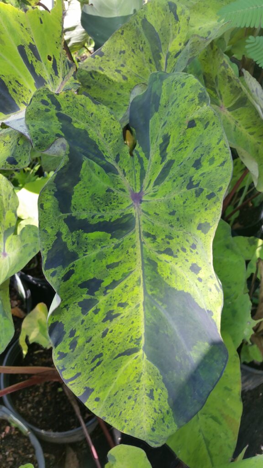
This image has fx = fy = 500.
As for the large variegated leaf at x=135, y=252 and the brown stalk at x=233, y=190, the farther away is the brown stalk.
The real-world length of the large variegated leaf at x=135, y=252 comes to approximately 32.8 centimetres.
